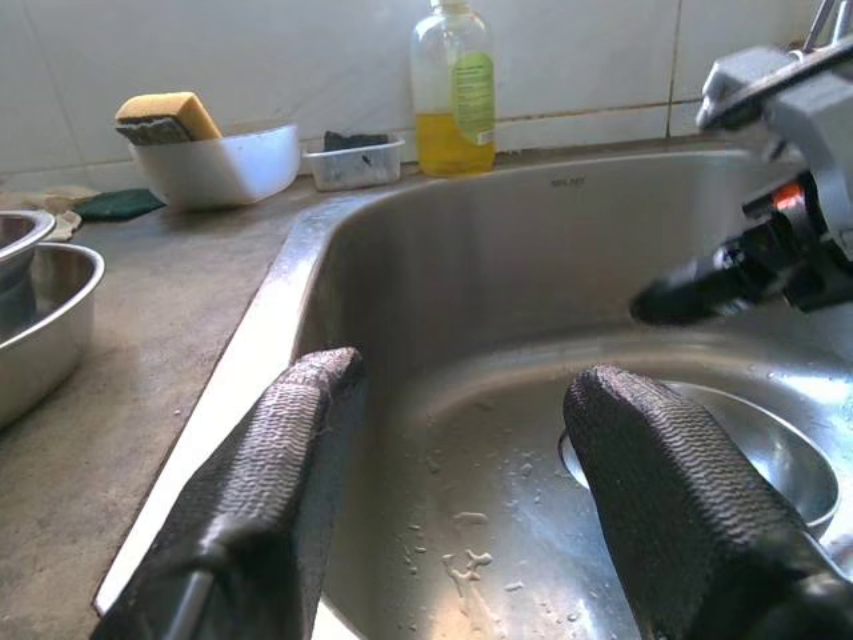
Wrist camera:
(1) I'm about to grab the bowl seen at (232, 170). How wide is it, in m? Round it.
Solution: About 0.05 meters.
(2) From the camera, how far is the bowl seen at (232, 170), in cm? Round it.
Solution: About 41 centimeters.
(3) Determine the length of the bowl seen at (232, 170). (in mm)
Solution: About 119 millimeters.
